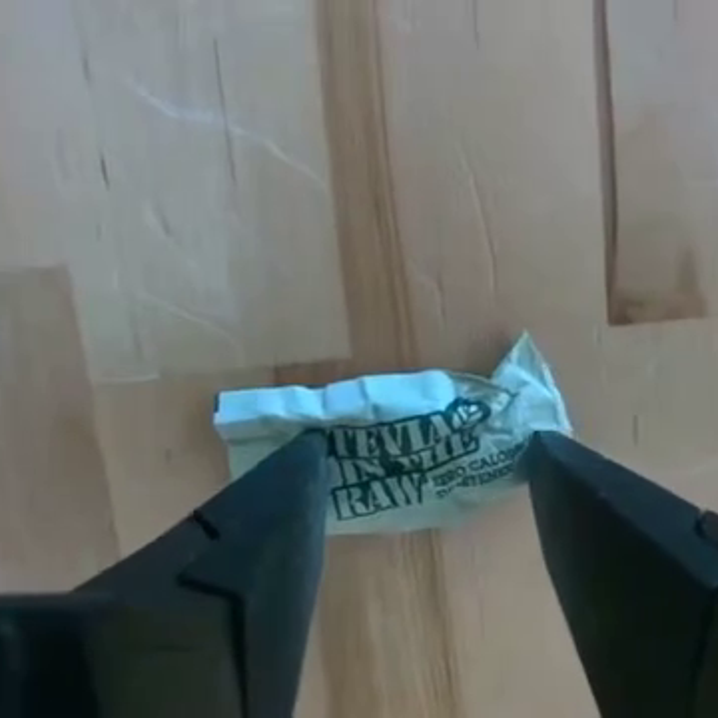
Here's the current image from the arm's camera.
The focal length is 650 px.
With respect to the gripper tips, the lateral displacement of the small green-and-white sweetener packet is 0.3 centimetres to the left.
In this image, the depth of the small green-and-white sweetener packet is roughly 10.0 centimetres.
